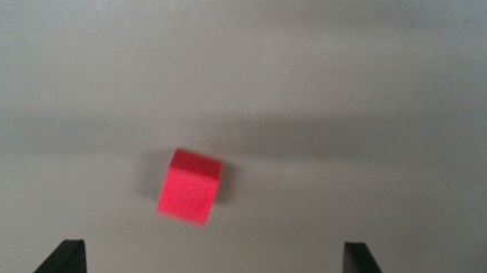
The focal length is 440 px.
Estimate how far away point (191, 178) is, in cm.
28.0
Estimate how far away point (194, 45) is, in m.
0.287
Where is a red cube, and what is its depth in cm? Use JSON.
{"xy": [190, 184], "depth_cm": 28.1}
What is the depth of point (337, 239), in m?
0.320
